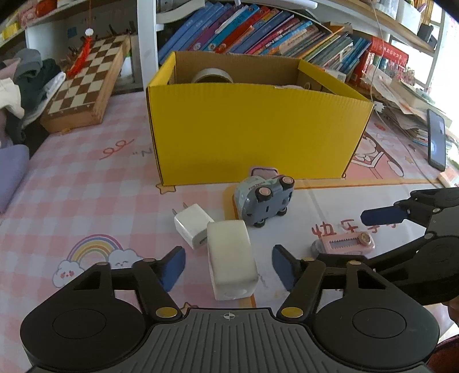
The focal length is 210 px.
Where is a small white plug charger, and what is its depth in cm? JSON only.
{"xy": [192, 225], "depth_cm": 17.8}
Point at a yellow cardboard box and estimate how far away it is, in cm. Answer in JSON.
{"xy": [252, 135], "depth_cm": 20.3}
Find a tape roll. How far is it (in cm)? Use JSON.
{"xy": [211, 76], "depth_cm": 30.5}
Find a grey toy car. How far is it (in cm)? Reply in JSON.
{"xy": [262, 201], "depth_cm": 18.6}
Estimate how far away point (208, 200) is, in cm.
22.9
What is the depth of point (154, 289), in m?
0.072
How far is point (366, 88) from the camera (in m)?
0.523
